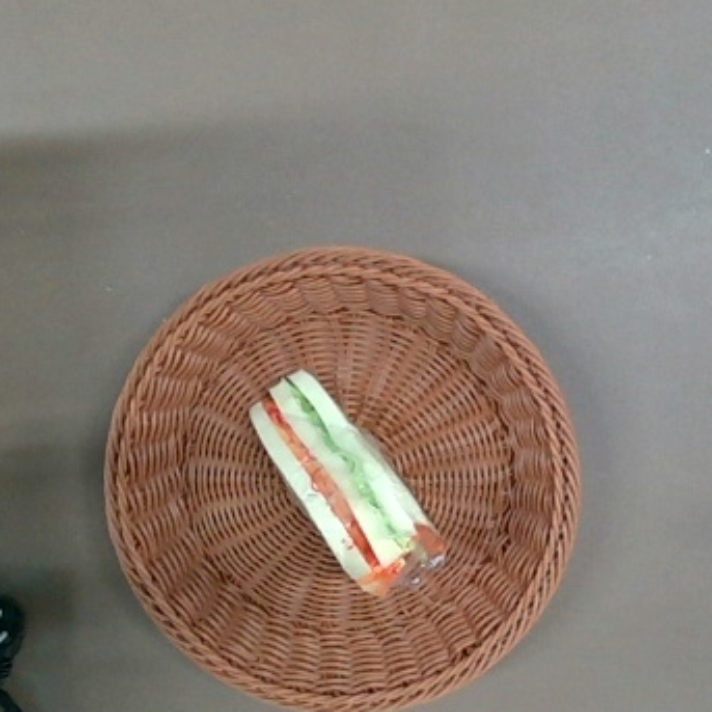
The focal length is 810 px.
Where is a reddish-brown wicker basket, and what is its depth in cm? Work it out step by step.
Location: (416, 351)
Edges: (174, 315), (509, 649)
Size in pixels = sqrt((509 - 174)^2 + (649 - 315)^2) = 473 px
True size: about 29.1 cm
Depth = focal length * true size / size in pixels = 810 * 29.1 / 473 = 49.8 cm
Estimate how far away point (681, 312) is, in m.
0.529
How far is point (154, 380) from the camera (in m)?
0.492
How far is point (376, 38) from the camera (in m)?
0.508
